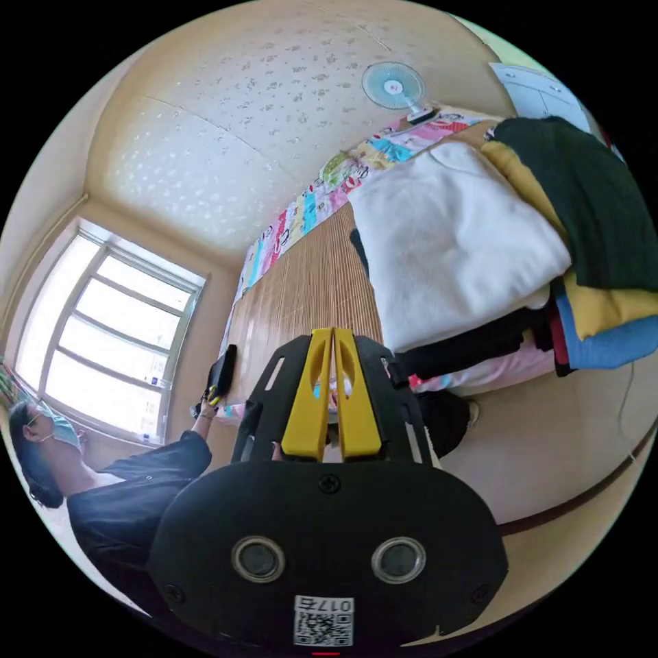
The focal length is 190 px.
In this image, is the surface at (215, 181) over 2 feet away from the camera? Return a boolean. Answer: true
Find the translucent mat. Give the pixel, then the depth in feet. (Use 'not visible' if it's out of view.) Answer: not visible
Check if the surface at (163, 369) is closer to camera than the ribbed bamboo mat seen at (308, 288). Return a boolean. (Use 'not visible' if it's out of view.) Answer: false
